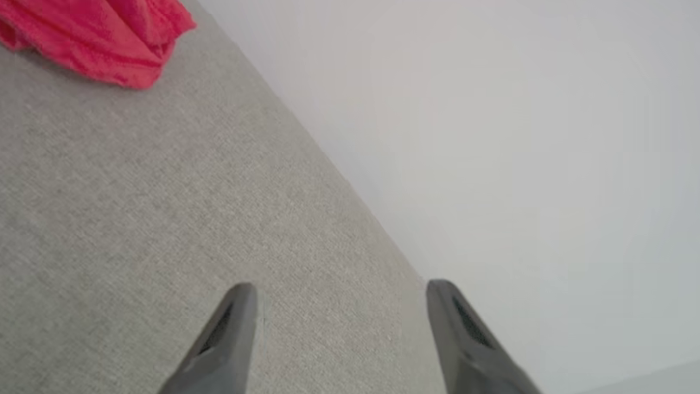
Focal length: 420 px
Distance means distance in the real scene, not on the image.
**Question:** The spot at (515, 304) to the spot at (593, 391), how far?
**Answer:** 12.0 inches.

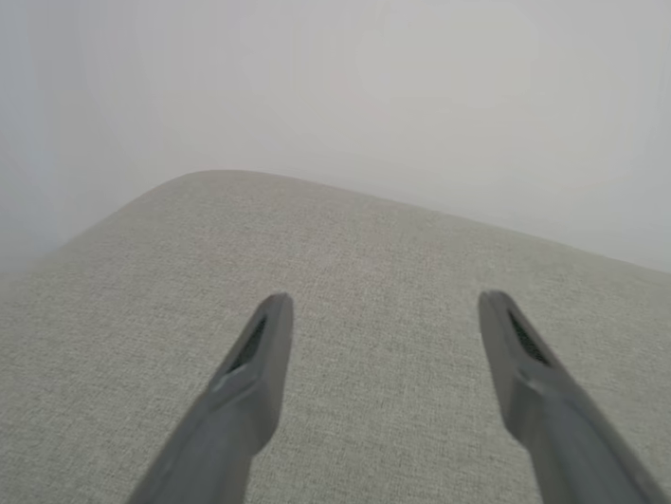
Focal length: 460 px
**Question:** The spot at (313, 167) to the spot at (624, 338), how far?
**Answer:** 19.3 inches.

